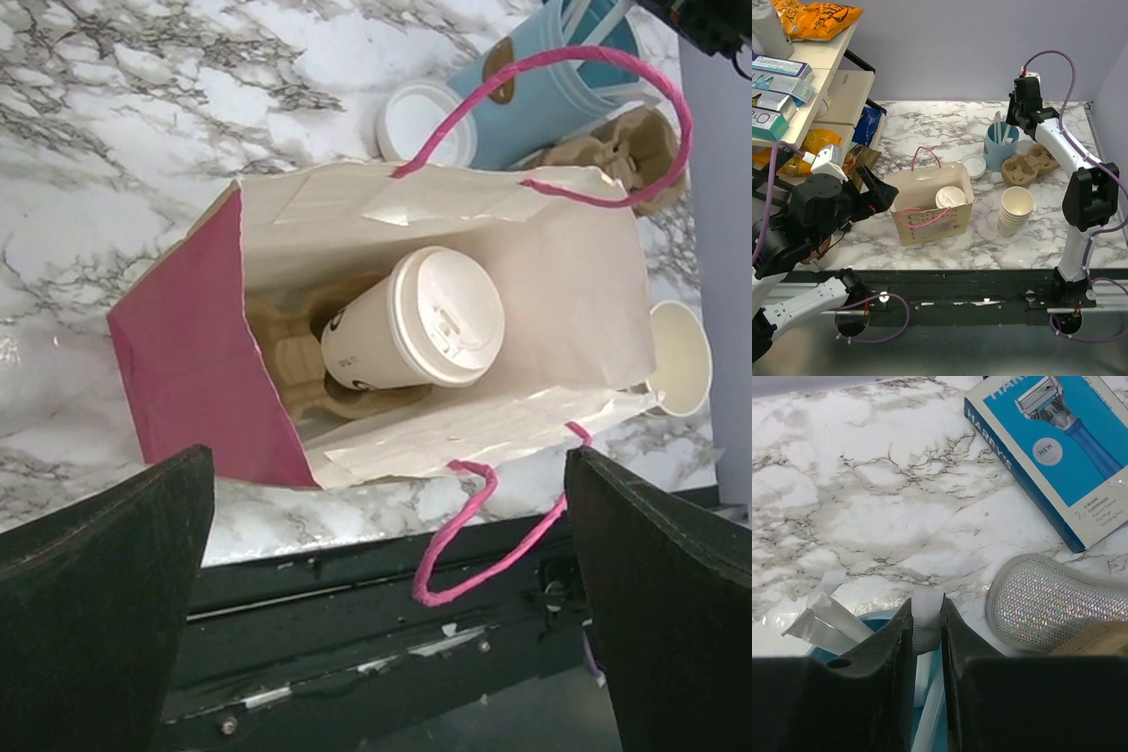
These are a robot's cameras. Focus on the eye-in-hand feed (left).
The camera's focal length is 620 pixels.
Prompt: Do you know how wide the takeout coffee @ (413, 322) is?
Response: about 8.2 centimetres

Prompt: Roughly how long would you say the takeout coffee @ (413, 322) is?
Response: about 12.6 centimetres

